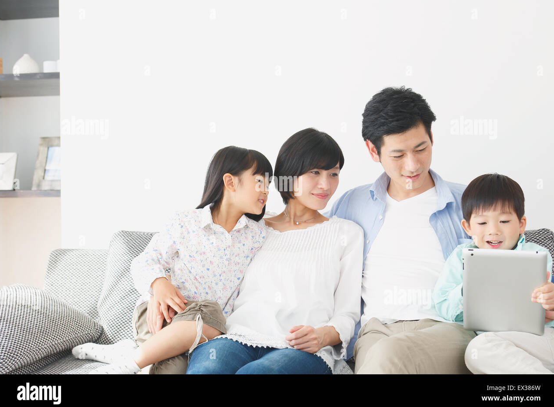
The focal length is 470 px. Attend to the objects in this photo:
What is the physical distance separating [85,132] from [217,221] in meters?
1.27

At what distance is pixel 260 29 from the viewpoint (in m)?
2.37

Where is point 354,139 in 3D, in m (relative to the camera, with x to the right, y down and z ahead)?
(0.38, -0.31, 2.30)

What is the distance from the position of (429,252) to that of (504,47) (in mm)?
1142

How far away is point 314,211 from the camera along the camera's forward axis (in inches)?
71.4

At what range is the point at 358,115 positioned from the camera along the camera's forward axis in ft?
7.53

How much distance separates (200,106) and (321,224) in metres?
1.09

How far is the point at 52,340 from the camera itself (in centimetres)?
162

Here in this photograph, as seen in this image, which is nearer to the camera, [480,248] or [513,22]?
[480,248]

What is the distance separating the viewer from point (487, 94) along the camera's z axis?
2172mm

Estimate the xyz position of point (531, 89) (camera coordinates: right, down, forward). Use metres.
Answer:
(1.17, -0.52, 2.14)

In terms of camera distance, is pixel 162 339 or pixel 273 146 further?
pixel 273 146

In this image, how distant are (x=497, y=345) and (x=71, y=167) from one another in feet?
7.36

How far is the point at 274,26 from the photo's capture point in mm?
2358

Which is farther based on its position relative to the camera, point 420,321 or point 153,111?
point 153,111

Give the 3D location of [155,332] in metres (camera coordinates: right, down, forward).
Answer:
(-0.38, 0.41, 1.47)

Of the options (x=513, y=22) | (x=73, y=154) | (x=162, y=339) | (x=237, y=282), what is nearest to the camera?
(x=162, y=339)

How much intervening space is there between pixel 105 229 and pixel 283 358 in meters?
1.60

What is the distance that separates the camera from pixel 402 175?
5.60ft

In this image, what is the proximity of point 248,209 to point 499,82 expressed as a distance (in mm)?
1363

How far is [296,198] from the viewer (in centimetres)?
178

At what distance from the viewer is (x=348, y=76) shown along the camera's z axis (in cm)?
229

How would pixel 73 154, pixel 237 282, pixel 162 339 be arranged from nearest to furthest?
pixel 162 339 → pixel 237 282 → pixel 73 154
